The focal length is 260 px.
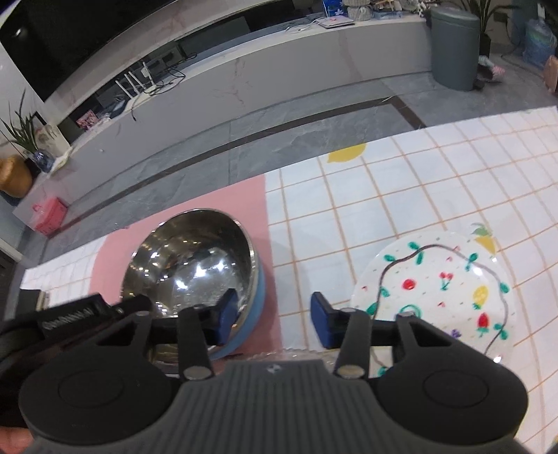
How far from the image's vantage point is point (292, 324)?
20.6 centimetres

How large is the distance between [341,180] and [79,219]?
5.336 ft

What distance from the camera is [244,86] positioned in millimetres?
1058

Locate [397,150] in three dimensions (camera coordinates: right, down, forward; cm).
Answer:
(14.1, -9.8, 26.7)

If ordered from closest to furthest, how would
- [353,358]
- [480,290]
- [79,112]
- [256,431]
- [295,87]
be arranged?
1. [256,431]
2. [353,358]
3. [480,290]
4. [295,87]
5. [79,112]

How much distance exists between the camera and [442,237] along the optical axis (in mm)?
190

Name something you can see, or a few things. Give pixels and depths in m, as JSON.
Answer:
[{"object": "grey bin", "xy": [453, 45], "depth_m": 0.701}, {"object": "tiled tablecloth", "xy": [384, 196], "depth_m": 0.242}]

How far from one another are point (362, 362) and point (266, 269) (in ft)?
0.600

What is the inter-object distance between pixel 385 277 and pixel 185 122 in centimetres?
125.1

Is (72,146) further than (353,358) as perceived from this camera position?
Yes

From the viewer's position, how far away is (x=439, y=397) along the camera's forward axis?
0.042 meters

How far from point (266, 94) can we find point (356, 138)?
1.692ft

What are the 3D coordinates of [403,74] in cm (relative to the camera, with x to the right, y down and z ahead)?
(65.1, -81.5, 102.1)

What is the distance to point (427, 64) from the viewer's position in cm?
95.8

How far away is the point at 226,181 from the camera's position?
3.124 ft

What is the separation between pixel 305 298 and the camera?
215 mm

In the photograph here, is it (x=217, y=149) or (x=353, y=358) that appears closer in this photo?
(x=353, y=358)

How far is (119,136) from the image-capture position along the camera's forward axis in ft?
3.745
